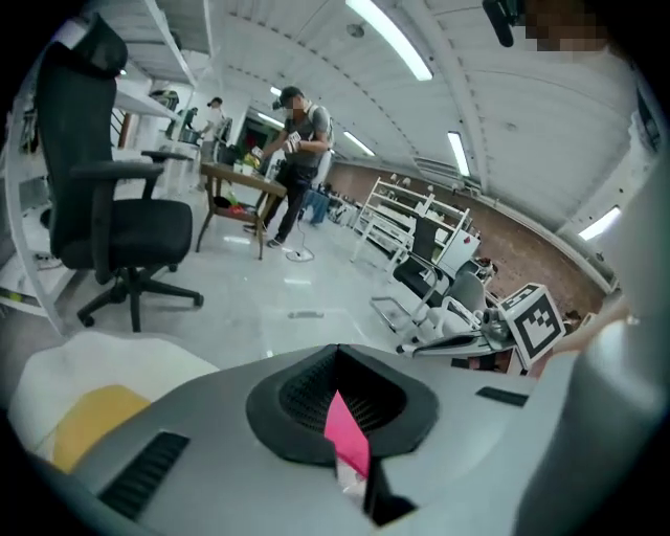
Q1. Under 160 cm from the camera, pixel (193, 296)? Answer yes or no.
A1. Yes

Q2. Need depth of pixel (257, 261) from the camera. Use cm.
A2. 132.9 cm

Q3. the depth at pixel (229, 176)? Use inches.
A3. 33.4 in

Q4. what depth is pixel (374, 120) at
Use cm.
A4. 296.8 cm

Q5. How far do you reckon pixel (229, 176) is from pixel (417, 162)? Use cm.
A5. 454.1 cm

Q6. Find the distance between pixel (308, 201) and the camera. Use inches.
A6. 124.0 in

